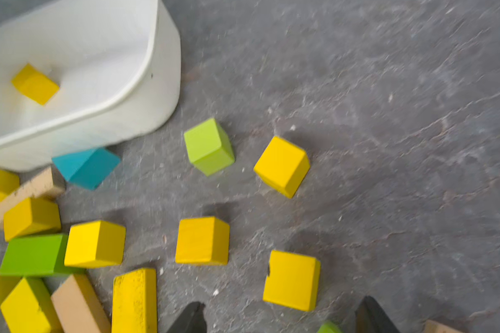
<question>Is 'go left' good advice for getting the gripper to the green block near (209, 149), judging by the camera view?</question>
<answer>Yes.</answer>
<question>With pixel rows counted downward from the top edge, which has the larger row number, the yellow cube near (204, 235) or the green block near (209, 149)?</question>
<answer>The yellow cube.</answer>
